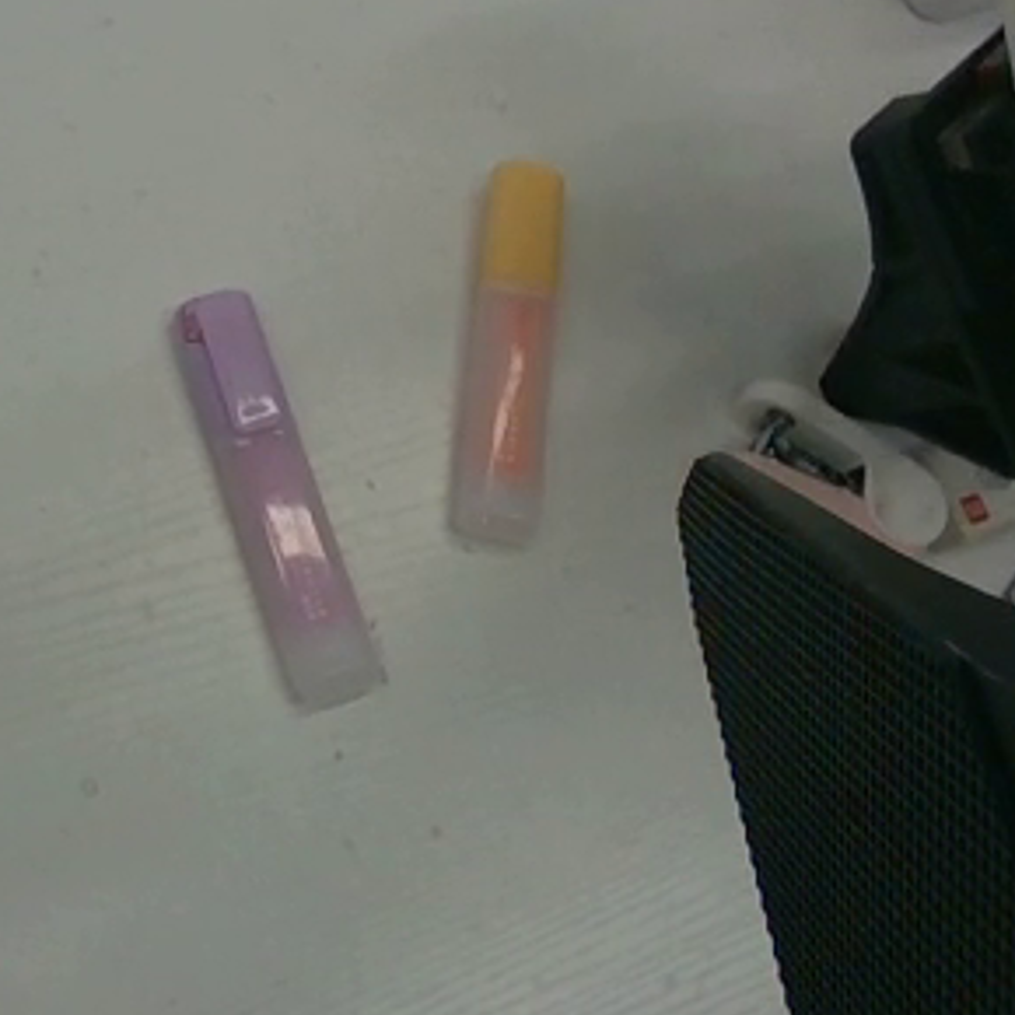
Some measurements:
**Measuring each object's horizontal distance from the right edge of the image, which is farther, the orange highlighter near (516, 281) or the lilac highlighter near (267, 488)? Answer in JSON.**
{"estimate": "the lilac highlighter"}

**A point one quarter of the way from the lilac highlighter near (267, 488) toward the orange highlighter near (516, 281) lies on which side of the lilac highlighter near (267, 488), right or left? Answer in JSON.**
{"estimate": "right"}

